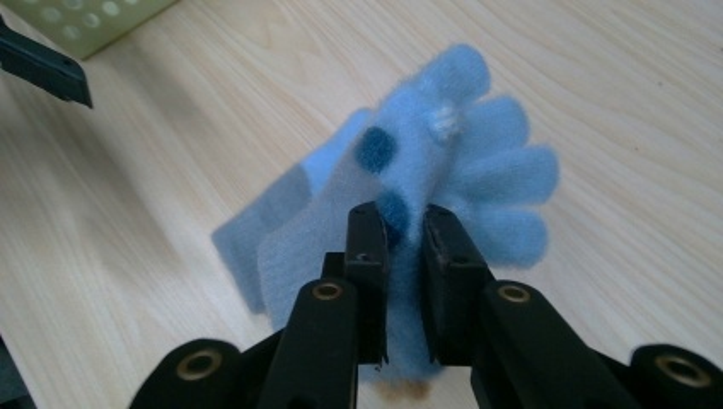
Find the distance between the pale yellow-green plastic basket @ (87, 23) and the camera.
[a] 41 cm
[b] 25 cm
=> b
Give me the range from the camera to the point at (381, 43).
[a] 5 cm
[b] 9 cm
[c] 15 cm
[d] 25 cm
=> d
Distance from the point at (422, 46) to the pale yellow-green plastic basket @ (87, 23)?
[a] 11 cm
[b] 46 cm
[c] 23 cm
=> c
